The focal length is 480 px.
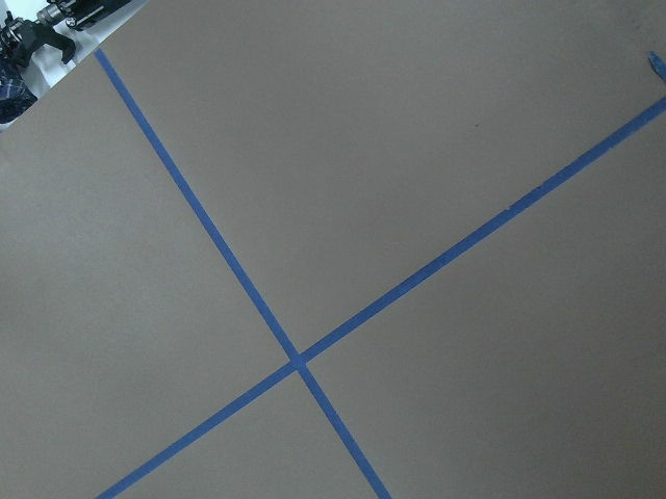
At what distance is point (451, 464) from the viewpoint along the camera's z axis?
42.0cm

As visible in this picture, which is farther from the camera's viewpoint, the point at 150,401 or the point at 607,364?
the point at 150,401

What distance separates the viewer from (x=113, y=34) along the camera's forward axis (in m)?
0.516

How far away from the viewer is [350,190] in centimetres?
45.3

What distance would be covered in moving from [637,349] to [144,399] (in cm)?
45.3

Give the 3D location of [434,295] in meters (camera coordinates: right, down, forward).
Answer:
(0.090, 0.039, 0.431)

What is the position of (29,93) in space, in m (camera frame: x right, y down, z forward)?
(-0.397, -0.208, 0.629)

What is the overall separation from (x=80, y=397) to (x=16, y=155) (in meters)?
0.277

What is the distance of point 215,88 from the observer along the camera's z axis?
48.8 centimetres

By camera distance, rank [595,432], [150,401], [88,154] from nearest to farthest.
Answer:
[595,432] < [150,401] < [88,154]

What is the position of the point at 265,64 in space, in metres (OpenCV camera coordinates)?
(-0.067, -0.185, 0.477)

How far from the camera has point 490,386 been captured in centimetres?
41.7

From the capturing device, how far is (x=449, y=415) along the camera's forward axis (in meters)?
0.423

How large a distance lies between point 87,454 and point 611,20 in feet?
2.109

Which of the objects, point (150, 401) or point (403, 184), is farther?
point (150, 401)

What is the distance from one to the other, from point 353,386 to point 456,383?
0.092m

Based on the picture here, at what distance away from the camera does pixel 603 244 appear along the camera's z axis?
40.3 centimetres

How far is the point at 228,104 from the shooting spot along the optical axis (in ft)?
1.588

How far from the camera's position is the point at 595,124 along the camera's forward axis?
40.9 cm

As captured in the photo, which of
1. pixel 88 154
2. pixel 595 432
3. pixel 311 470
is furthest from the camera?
pixel 88 154

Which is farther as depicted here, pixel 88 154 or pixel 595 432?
pixel 88 154

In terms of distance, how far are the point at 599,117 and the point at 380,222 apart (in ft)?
0.673

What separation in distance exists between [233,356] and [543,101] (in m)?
0.366
